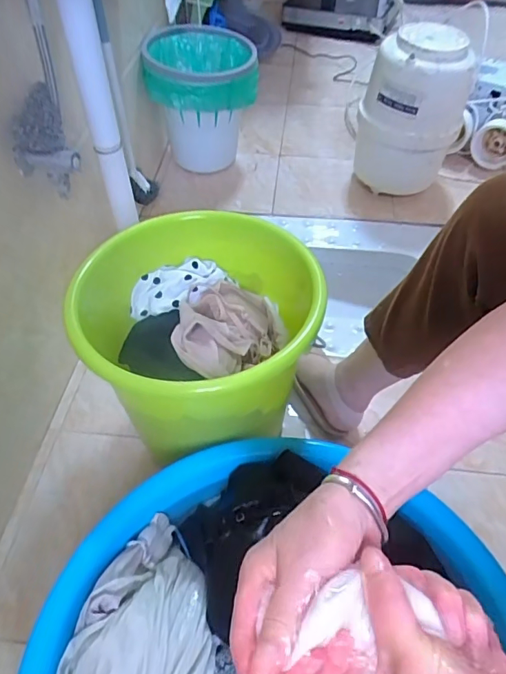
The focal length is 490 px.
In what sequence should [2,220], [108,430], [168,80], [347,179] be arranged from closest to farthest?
[2,220] < [108,430] < [168,80] < [347,179]

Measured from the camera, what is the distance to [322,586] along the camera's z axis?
28.1cm

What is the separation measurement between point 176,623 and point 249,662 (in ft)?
0.869

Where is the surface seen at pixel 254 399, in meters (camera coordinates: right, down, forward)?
(0.001, 0.073, 0.573)

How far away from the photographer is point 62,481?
2.513 feet

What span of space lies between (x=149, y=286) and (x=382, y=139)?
69.6 cm

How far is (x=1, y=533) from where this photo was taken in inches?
27.88

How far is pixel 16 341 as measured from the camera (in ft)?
2.354

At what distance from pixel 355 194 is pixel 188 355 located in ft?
2.629

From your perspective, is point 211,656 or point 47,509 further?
point 47,509

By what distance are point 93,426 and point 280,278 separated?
0.397 m

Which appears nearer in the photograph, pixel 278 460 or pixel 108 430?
pixel 278 460

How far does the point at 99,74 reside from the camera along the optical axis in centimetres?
78.1

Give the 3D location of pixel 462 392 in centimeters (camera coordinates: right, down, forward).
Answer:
(14.9, 3.9, 34.5)

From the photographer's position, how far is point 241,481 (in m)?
0.566

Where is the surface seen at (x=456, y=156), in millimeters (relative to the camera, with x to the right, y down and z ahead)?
(542, -480, 1297)

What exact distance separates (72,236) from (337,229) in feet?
2.041

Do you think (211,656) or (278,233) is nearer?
(211,656)

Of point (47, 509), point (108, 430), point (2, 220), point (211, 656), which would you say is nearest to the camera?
point (211, 656)

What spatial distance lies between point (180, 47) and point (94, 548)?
3.734 feet

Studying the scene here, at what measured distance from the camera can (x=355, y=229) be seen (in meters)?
1.174

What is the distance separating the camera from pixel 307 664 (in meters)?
0.269

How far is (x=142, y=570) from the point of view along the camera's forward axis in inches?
21.14
